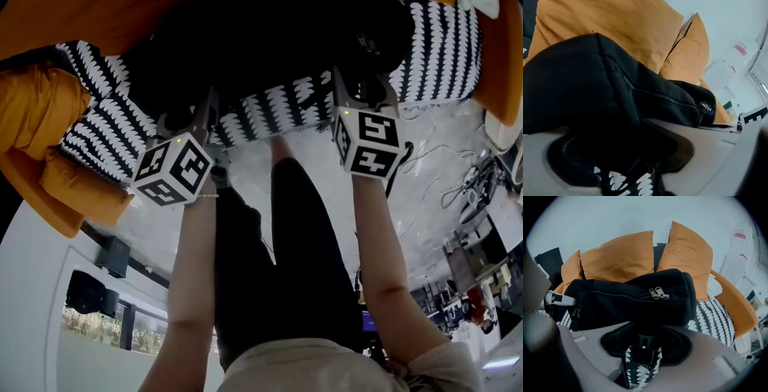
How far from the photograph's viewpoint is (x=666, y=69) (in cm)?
46.1

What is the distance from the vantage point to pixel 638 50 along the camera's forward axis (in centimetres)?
24.5

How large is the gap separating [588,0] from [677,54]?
45.9 centimetres

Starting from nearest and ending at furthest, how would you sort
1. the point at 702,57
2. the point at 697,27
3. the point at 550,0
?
the point at 550,0
the point at 697,27
the point at 702,57

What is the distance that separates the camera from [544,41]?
0.10 m

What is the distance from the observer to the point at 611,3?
124 mm

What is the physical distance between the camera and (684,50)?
457 millimetres

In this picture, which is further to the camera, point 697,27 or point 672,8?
point 697,27

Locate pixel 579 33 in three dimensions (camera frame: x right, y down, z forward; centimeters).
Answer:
(-14.1, -13.9, 13.5)

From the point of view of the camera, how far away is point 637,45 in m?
0.23

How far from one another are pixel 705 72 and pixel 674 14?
1076 millimetres

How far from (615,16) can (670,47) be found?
27.3 cm

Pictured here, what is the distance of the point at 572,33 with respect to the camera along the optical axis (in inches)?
4.98

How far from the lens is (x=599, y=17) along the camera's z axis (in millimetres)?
135

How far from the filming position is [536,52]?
0.334 ft

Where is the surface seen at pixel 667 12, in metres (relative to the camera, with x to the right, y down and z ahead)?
(0.091, -0.269, 0.228)

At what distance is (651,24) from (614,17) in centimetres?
11.1

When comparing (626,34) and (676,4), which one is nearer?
(626,34)

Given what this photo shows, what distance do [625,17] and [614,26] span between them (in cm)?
3.5

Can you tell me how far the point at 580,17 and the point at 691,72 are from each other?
0.59 meters

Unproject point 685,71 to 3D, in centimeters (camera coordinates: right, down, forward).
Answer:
(23.2, -14.0, 51.2)

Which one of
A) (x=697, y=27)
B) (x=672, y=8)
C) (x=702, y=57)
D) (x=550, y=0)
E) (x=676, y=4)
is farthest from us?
(x=702, y=57)

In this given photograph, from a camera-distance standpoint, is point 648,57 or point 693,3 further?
point 693,3
